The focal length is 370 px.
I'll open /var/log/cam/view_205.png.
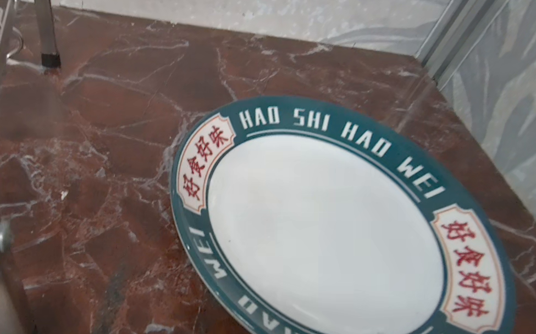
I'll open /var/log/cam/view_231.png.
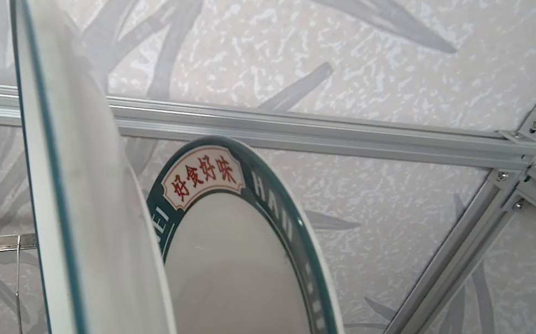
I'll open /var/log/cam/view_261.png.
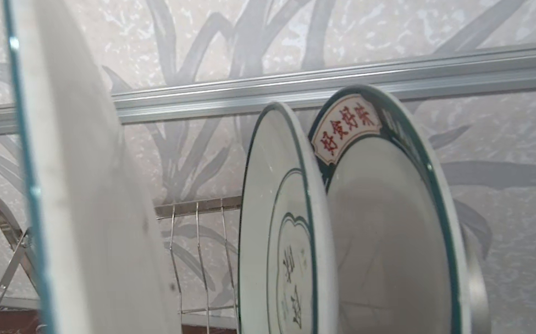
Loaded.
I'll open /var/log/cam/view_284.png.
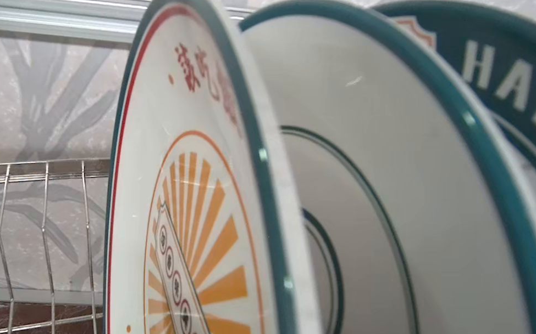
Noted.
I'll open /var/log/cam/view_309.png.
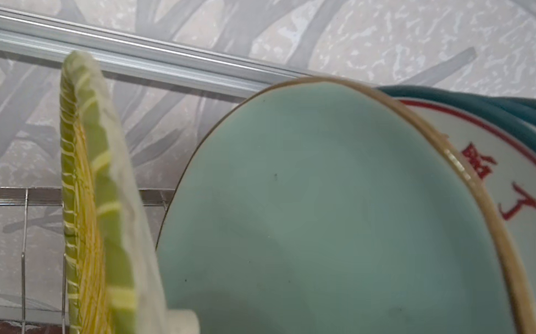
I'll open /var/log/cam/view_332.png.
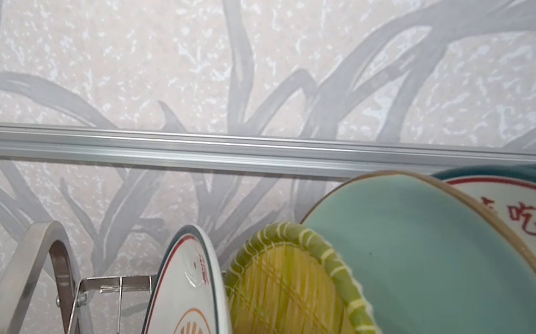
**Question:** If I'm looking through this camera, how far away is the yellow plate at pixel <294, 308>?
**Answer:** 19.1 cm from the camera.

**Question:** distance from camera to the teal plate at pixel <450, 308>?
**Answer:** 16.1 cm from the camera.

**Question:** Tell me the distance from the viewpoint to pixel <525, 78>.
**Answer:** Maybe 44.6 cm.

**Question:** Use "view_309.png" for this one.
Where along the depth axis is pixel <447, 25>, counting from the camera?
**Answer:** Roughly 44.1 cm.

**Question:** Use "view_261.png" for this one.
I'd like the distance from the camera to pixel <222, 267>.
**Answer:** Somewhere near 60.7 cm.

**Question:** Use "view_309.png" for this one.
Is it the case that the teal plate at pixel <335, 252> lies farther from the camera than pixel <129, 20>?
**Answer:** no

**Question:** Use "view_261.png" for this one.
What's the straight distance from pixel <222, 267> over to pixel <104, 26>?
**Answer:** Looks like 38.5 cm.

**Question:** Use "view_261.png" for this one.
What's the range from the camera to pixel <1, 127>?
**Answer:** Pixel <1, 127> sits about 45.2 cm away.

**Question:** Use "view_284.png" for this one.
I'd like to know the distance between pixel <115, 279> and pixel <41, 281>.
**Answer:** Just about 39.8 cm.

